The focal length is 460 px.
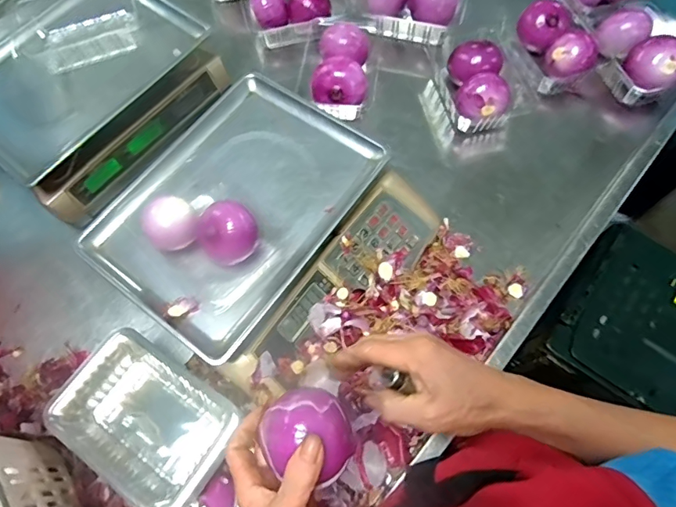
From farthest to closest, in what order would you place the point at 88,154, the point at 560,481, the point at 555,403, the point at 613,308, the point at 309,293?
the point at 613,308, the point at 88,154, the point at 309,293, the point at 555,403, the point at 560,481

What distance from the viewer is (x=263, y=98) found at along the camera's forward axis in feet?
2.035

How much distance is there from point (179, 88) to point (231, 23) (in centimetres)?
27.0

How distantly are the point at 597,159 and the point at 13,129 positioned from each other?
84.2 centimetres

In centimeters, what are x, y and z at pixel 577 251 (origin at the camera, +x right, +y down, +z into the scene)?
(31.0, -0.3, 61.0)

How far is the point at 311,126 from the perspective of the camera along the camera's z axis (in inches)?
23.75

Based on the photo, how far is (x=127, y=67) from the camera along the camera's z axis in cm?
65.1

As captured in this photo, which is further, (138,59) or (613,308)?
(613,308)

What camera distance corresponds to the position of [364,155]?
0.581 m

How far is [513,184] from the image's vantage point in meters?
0.690

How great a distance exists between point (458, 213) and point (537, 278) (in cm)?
13.7

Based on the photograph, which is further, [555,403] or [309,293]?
[309,293]

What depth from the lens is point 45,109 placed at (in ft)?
2.027

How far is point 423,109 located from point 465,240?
250mm

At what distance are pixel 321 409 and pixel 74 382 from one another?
309 millimetres

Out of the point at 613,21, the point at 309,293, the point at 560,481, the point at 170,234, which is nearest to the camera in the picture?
the point at 560,481

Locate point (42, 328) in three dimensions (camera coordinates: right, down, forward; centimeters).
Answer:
(-39.9, 10.1, 60.5)

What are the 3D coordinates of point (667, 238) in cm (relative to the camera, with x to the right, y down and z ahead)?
(105.8, -5.0, 152.9)

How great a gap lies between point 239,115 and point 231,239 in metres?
0.210

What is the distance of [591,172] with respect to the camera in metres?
0.709

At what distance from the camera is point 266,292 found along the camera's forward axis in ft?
1.704

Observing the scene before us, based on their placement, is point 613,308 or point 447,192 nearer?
point 447,192

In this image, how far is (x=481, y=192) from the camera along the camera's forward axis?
0.681 m
